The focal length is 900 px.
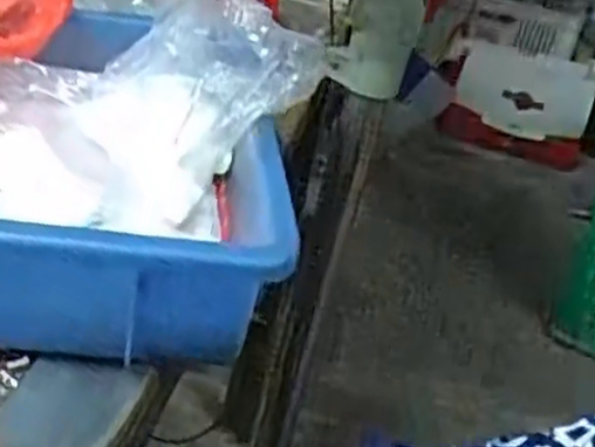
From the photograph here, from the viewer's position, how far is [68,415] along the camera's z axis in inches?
15.96

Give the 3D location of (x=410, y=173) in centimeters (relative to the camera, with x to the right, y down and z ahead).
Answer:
(12.5, -5.6, 100.3)

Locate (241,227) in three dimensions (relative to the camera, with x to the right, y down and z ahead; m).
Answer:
(-0.033, 0.002, 0.524)

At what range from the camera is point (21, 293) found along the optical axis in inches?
15.65

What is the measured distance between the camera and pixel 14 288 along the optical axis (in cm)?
39.6

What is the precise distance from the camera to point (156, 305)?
0.405 meters

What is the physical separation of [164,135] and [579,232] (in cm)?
130.4

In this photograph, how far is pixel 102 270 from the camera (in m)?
0.389

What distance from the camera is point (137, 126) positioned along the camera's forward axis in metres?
0.584

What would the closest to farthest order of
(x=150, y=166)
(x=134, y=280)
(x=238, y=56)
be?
1. (x=134, y=280)
2. (x=238, y=56)
3. (x=150, y=166)

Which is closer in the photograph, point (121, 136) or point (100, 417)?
point (100, 417)

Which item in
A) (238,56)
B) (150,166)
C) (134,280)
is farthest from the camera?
(150,166)

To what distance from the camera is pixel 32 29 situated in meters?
0.602

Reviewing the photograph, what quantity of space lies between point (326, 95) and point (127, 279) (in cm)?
50.6

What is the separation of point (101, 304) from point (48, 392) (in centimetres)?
4.9

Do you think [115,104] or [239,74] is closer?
[239,74]

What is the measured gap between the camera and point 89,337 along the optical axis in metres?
0.418

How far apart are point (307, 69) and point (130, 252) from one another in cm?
14.4

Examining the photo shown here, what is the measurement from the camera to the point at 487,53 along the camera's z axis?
287.8 cm

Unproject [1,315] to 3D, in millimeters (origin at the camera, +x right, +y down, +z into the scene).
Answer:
(-136, 42, 408)

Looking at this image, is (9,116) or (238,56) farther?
(9,116)

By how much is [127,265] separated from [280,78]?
135 mm

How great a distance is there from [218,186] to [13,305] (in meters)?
0.226
